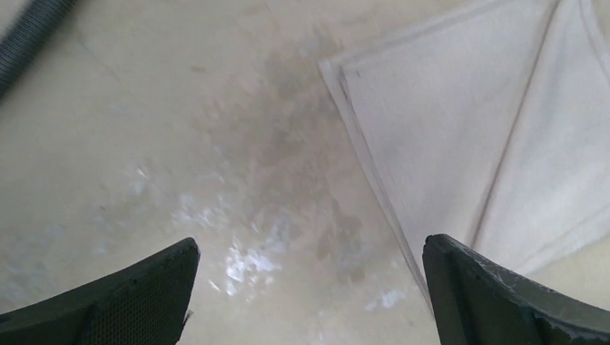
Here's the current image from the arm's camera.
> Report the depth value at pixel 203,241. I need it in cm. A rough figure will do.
33 cm from the camera.
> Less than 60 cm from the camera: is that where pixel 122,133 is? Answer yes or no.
yes
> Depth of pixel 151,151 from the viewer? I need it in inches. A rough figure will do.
Depth: 13 in.
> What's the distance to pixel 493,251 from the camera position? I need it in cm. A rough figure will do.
Its depth is about 34 cm.
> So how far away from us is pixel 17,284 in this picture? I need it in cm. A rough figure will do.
Looks like 32 cm.
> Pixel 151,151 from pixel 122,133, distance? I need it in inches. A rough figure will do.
approx 1 in
